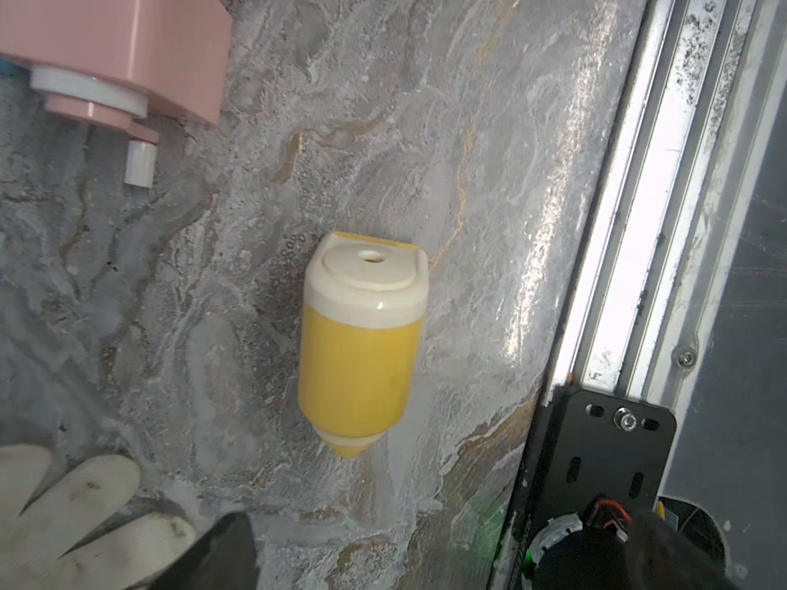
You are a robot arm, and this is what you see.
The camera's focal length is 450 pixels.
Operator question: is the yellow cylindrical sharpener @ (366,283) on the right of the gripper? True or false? false
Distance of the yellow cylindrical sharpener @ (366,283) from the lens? around 15.8 cm
